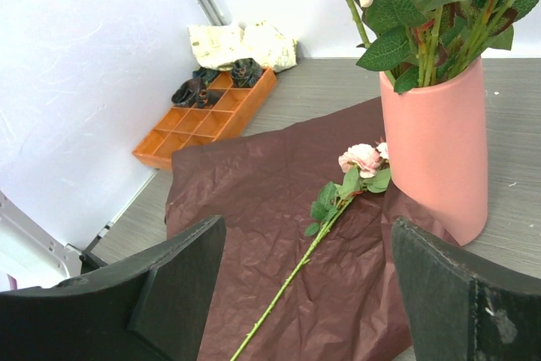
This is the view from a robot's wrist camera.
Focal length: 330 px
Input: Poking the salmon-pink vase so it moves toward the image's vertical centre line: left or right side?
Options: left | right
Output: right
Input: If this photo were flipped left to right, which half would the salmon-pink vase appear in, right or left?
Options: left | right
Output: left
